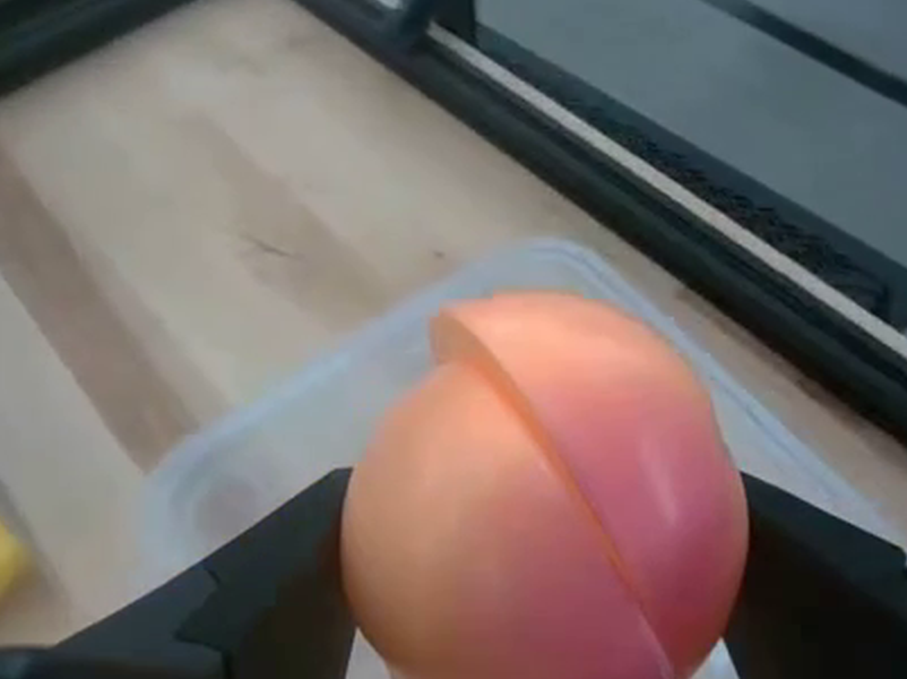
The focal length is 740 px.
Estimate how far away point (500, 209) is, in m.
0.355
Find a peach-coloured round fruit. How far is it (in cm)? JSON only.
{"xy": [543, 523], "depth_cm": 7.3}
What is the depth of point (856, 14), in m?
1.833
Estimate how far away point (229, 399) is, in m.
0.307
